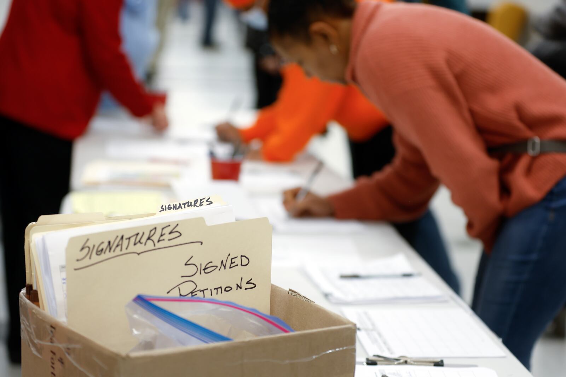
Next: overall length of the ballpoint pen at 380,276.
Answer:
0.15 meters.
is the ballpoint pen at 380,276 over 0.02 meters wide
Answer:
No.
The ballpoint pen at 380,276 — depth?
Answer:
1.71 meters.
